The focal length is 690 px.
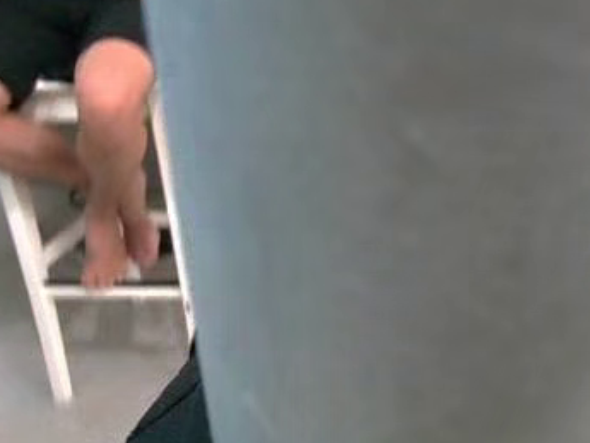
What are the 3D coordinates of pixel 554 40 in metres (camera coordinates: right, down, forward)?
(0.016, -0.011, 0.041)

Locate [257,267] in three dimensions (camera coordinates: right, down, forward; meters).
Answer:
(-0.003, 0.004, 0.054)

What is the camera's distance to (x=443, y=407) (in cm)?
5.1

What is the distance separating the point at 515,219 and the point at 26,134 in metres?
1.128

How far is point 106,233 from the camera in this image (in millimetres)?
1257

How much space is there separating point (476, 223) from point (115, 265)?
1.249m

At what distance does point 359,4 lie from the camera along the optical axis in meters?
0.044

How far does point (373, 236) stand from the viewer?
0.048m

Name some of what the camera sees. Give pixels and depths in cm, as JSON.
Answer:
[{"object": "leg", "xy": [496, 197], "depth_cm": 4.5}, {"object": "white stool", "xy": [57, 108], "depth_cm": 110.0}]

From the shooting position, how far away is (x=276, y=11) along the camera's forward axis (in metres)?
0.046

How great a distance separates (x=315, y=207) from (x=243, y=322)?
0.013 m

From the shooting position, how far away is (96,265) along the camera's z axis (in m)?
1.239

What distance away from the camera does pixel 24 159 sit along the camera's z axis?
109.0 cm

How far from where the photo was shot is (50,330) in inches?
49.20
